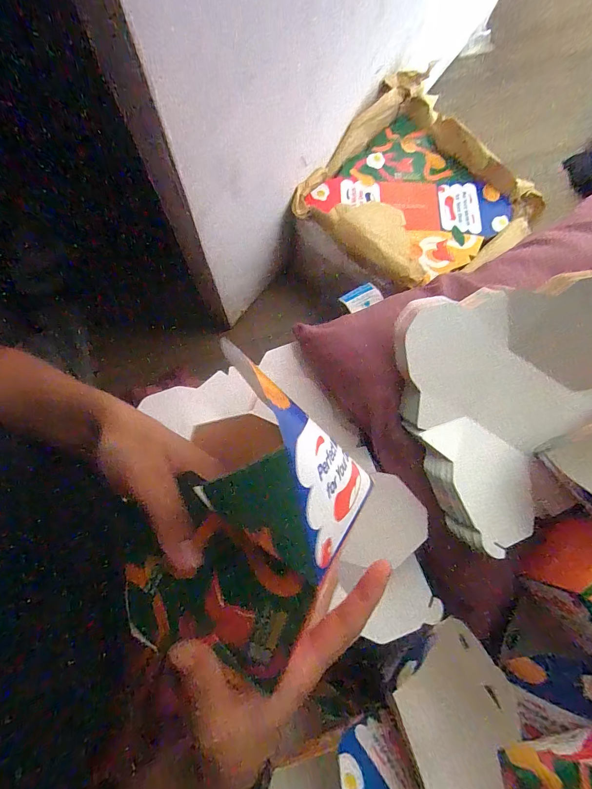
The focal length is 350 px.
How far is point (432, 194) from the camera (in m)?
0.481
